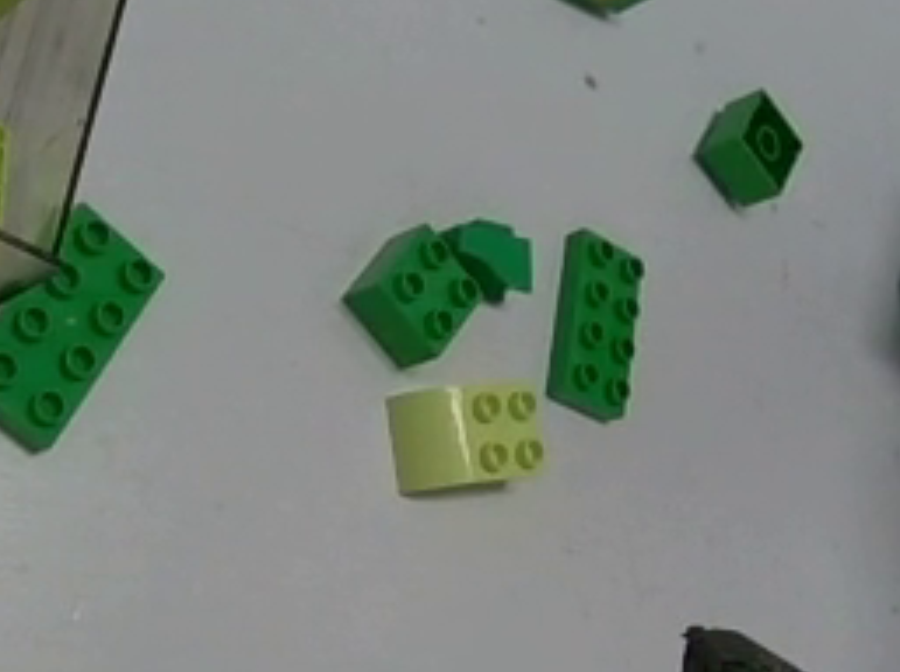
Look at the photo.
- If a sideways scanning beam hits the green square brick at 754,148 after the yellow-green brick at 457,435, is it travelling toward the right or left?
= right
- Splitting the picture with one vertical line so the yellow-green brick at 457,435 and the green square brick at 754,148 land on different sides, which side gets the yellow-green brick at 457,435: right or left?
= left
